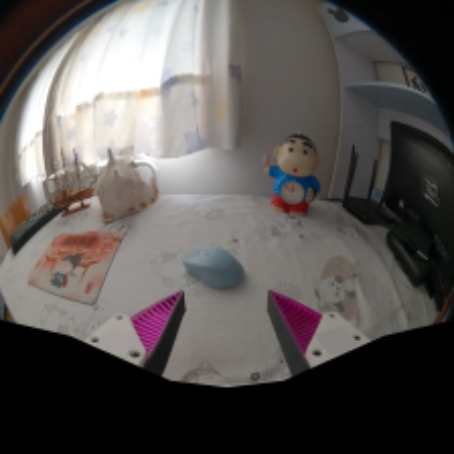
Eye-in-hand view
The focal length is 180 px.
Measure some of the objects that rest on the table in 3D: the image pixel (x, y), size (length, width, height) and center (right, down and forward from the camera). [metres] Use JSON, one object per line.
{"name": "blue computer mouse", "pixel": [213, 266], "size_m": [0.087, 0.051, 0.038], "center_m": [-0.021, 0.065, 0.270]}

